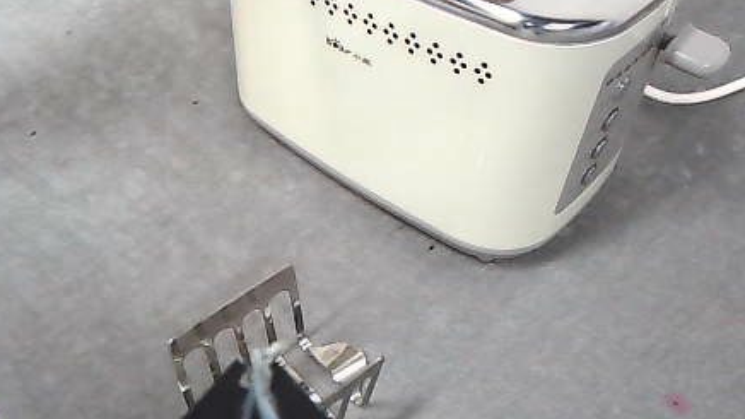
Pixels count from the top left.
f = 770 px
Give me the range from the camera to the toaster. Roughly is fine. Answer: Approx. 15 inches
Give me the width of the grey lever seen at <692, 50>, please. Roughly is fine. Answer: Approx. 1 inch
How much distance separates the camera from the grey lever seen at <692, 50>? Roughly is fine. Answer: Approx. 15 inches
